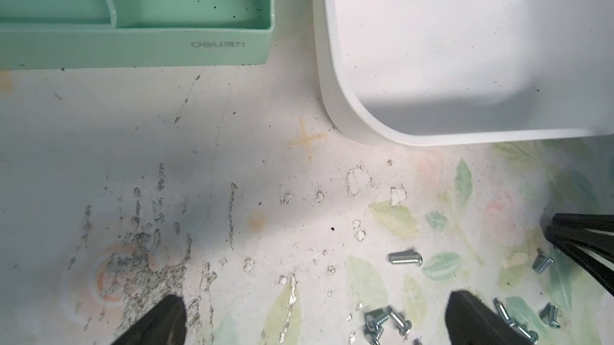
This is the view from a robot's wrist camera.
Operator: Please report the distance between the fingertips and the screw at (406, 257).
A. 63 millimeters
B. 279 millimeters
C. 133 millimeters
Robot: C.
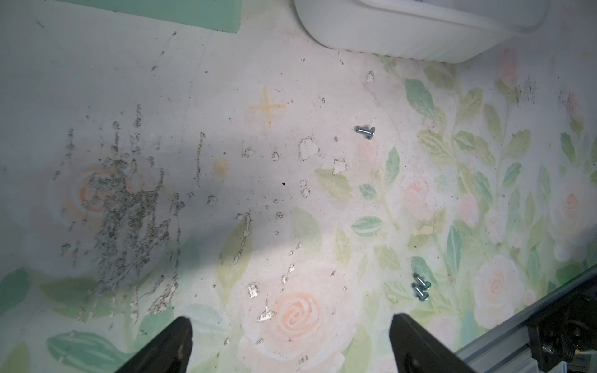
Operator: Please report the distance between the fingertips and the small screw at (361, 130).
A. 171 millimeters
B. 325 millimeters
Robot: A.
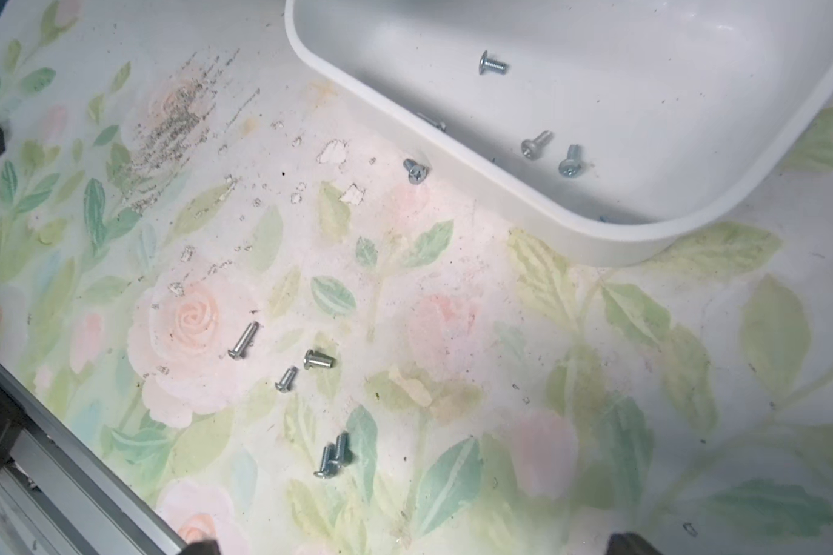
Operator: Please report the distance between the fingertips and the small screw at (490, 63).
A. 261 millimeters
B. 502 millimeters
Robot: A.
